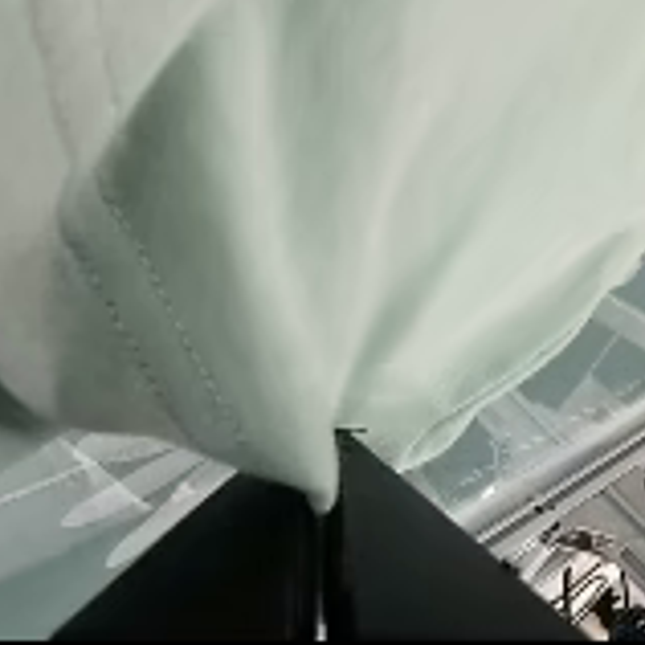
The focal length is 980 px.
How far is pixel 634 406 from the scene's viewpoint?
470 millimetres

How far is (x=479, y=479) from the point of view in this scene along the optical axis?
0.386 meters

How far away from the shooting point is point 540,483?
45.0cm

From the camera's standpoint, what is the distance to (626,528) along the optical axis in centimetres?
47.1

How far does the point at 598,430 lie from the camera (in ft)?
1.490

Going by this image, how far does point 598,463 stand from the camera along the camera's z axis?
19.31 inches

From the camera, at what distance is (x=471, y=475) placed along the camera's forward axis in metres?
0.376

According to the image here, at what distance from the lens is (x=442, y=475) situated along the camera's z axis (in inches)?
13.84

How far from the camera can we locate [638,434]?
20.43 inches
